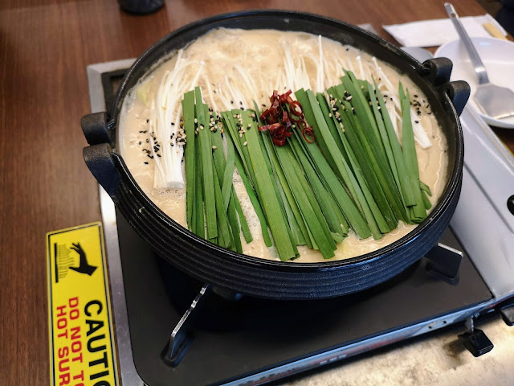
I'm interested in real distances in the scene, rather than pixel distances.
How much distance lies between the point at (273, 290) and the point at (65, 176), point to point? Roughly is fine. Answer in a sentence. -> The 3D distance between the point at (273, 290) and the point at (65, 176) comes to 26cm.
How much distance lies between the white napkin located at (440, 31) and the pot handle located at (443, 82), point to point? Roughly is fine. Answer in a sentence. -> The 3D distance between the white napkin located at (440, 31) and the pot handle located at (443, 82) comes to 24cm.
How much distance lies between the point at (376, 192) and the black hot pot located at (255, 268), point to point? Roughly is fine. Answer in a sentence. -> The 3D distance between the point at (376, 192) and the black hot pot located at (255, 268) comes to 12cm.
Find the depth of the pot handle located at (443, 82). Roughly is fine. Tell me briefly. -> The pot handle located at (443, 82) sits 44cm from the camera.
